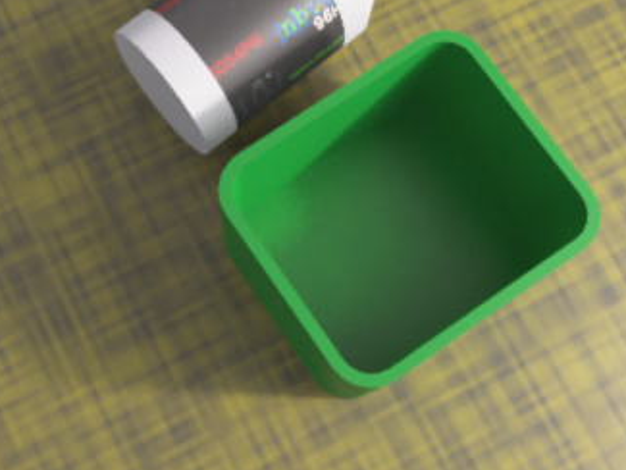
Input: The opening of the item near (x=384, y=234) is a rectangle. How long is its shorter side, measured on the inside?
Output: ~86 millimeters
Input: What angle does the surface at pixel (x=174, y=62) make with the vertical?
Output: ~82°
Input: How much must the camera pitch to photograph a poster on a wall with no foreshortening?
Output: ~76°
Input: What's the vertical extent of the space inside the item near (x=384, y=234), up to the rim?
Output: ~67 millimeters
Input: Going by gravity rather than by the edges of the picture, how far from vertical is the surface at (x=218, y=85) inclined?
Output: ~49°
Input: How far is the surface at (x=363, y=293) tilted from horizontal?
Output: ~0°
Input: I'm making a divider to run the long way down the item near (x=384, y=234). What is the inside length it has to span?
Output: ~102 millimeters
